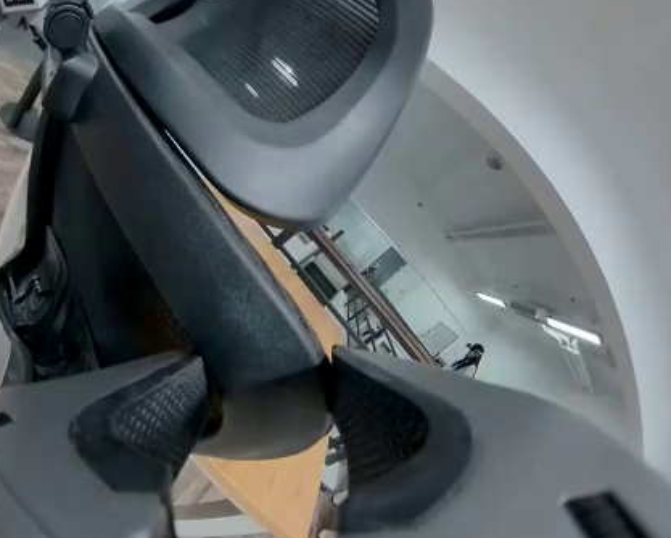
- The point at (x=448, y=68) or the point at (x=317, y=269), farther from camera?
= point at (x=317, y=269)
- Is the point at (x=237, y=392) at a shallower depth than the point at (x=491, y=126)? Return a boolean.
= true
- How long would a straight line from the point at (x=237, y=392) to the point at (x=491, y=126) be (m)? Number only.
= 1.78
